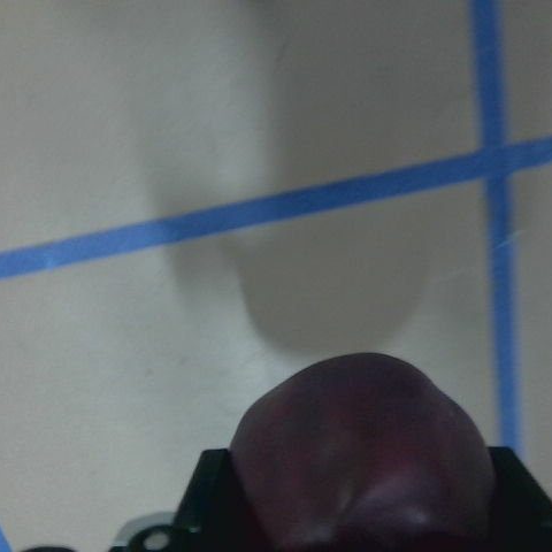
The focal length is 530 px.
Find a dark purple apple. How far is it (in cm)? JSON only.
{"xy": [354, 454], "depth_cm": 11.8}
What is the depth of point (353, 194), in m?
0.200
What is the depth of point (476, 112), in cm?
19.2
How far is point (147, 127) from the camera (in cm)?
18.8
